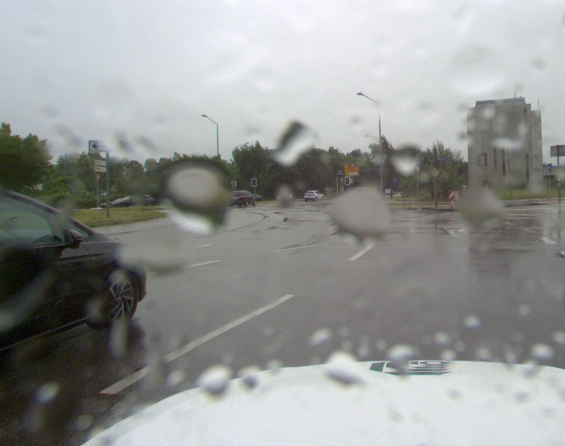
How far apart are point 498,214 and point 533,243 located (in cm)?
1198

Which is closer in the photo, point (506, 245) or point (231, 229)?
point (506, 245)

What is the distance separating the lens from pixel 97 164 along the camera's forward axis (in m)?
52.2

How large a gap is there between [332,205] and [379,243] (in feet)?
146

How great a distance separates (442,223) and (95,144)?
17.7 metres

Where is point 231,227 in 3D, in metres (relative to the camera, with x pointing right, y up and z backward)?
(-1.58, -0.12, -17.91)

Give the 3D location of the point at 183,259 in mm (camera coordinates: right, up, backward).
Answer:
(-1759, -660, -10202)

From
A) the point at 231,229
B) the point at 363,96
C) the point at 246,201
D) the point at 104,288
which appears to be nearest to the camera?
the point at 104,288

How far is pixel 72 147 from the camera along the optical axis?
21.3m

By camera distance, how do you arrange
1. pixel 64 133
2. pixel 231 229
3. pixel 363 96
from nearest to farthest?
1. pixel 231 229
2. pixel 64 133
3. pixel 363 96

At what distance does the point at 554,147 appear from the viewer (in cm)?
3144

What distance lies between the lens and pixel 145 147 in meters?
21.9

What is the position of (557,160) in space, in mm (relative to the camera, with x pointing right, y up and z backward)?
(19888, 4372, -31052)

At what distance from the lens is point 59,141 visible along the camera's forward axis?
21.2 meters

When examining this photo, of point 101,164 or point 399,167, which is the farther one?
point 399,167

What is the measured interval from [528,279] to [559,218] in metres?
29.4

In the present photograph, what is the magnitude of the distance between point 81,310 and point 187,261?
16.0 feet

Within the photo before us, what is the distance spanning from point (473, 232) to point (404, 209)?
34.3 ft

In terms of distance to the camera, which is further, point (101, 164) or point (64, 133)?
point (101, 164)

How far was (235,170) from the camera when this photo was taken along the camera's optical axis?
8239cm

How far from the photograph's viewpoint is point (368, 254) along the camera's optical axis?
983 centimetres

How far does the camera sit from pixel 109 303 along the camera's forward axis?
5476 mm

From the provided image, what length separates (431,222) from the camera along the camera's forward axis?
2721cm
